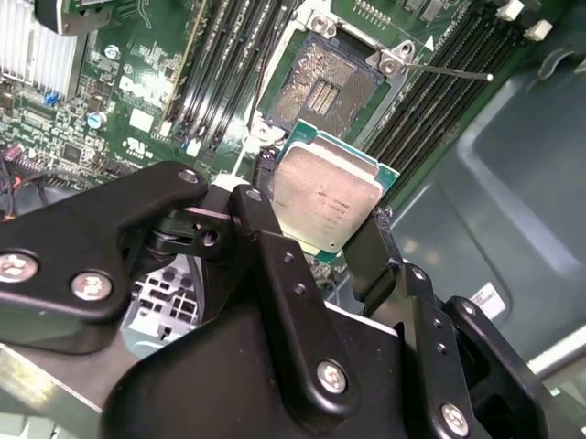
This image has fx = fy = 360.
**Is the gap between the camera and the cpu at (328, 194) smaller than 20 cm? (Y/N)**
Y

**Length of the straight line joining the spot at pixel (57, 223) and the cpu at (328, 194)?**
9.8 cm

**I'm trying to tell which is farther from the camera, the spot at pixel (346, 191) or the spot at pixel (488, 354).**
the spot at pixel (346, 191)

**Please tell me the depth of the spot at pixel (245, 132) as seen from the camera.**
23.4 cm

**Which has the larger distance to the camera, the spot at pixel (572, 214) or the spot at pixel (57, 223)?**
the spot at pixel (572, 214)

